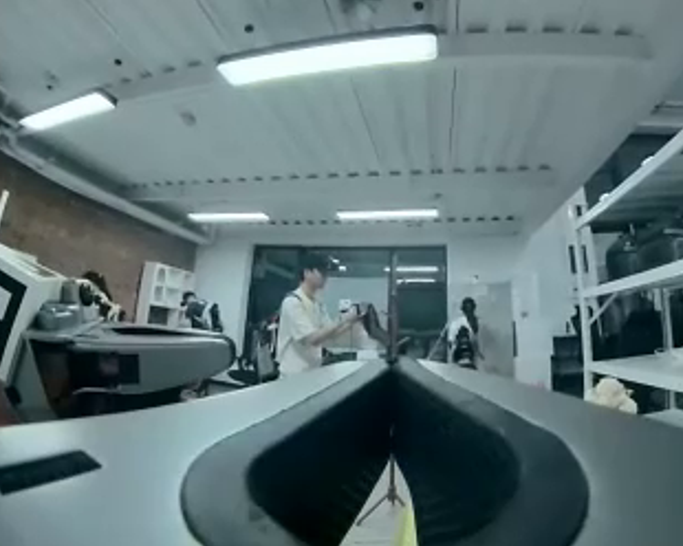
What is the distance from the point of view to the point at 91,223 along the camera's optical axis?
4169 millimetres

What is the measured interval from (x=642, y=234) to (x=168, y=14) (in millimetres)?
2957

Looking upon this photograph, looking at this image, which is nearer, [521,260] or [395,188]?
[395,188]

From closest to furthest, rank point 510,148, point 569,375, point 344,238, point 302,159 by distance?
point 510,148, point 302,159, point 569,375, point 344,238

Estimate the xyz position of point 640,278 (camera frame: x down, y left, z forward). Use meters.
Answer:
(0.089, -1.249, 1.102)

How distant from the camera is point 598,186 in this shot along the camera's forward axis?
4886 millimetres

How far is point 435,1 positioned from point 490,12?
0.330m

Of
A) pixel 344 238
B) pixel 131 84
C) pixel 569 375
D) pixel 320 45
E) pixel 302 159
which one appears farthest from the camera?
pixel 344 238

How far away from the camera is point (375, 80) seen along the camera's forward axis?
2.082 meters

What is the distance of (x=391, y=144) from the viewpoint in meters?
2.947

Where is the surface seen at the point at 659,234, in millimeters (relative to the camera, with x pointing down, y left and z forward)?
(-97, -1421, 1103)

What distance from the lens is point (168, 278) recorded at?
5.224 m

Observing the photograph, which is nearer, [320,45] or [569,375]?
[320,45]

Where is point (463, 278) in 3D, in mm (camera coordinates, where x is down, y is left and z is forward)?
(126, -1819, 4824)

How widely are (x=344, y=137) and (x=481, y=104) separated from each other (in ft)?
4.211

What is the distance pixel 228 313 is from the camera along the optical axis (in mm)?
5494

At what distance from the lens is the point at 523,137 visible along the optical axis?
256.4 centimetres

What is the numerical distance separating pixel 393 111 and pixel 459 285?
3131mm

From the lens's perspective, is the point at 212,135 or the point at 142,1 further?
the point at 212,135

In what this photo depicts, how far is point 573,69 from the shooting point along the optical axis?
5.339ft

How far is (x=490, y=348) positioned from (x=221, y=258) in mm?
4479

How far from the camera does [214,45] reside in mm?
1824

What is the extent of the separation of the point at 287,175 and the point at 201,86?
188.1 centimetres
